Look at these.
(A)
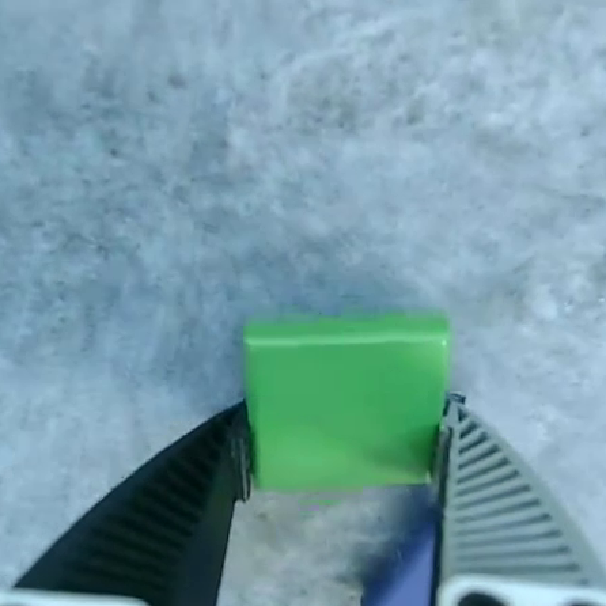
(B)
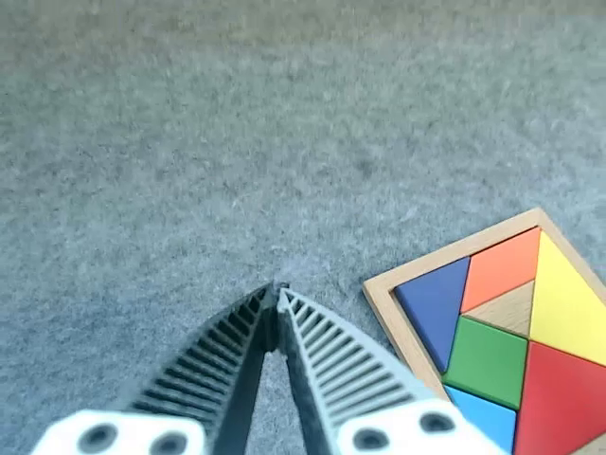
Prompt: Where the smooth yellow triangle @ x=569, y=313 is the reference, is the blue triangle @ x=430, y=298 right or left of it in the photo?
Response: left

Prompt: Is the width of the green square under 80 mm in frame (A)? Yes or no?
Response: Yes.

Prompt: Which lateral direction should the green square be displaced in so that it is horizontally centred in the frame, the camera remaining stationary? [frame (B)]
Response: left

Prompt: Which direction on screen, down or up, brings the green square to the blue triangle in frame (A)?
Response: down

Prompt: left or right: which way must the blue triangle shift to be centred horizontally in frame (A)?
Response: left

